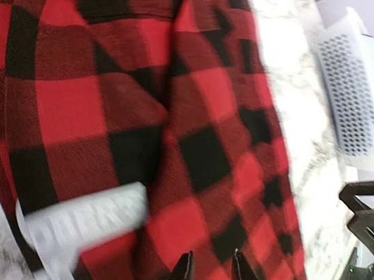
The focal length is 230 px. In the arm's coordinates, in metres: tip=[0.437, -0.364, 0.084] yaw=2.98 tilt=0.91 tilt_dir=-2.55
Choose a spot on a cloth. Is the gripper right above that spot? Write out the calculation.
Cloth: at (210, 278)
Where the gripper would land: (154, 239)
Offset right in the image ~ 0.051 m
Offset up in the image ~ -0.045 m
Image right, in the arm's axes = (cos(yaw), sin(yaw)) = (cos(2.98), sin(2.98)) = (-0.987, 0.161)
Image up, in the arm's axes = (-sin(yaw), cos(yaw)) = (-0.161, -0.987)
Move = offset right * image right + offset up * image up = 0.051 * (-0.987, 0.161) + (-0.045) * (-0.161, -0.987) = (-0.043, 0.053) m
Target = tip + move = (0.437, -0.364) + (-0.043, 0.053) = (0.394, -0.311) m
Length of the move = sqrt((-0.043)**2 + 0.053**2) = 0.068 m
Lined up (within 0.02 m)? 0.068 >= 0.02, so no
